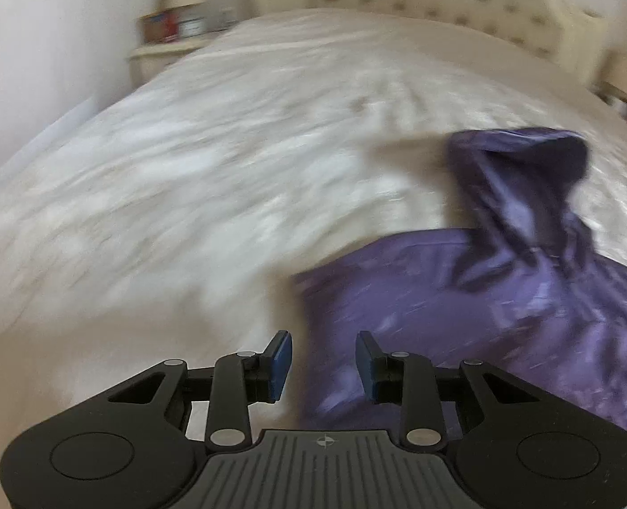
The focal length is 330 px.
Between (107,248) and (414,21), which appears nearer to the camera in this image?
(107,248)

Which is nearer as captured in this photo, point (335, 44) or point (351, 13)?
point (335, 44)

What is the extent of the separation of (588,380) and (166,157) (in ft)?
1.553

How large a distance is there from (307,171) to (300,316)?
7.15 inches

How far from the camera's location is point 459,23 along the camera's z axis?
3.516 ft

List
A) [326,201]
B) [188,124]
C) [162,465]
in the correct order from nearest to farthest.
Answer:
[162,465], [326,201], [188,124]

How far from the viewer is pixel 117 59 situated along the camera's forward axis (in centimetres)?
107.1

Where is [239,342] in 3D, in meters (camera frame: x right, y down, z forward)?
(-0.051, 0.060, 0.217)

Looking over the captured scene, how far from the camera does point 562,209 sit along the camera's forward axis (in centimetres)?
31.5

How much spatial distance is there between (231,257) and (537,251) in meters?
0.286

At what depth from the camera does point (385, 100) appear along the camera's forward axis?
532 millimetres

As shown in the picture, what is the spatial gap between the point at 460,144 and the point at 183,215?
32.0 centimetres

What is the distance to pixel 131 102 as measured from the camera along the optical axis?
18.61 inches

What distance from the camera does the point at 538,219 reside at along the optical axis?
31.8cm

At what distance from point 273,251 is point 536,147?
0.364m

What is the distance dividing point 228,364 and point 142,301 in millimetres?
173

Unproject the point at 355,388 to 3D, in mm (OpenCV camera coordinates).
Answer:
(25, 83, 192)

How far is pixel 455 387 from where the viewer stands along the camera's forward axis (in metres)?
0.086

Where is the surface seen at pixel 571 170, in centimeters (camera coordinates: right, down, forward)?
(34.1, -11.6, 33.1)

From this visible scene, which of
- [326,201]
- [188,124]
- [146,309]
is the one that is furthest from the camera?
[188,124]

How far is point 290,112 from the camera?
1.508 ft

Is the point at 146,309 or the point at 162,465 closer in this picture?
the point at 162,465

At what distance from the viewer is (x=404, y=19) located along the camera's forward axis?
3.370ft
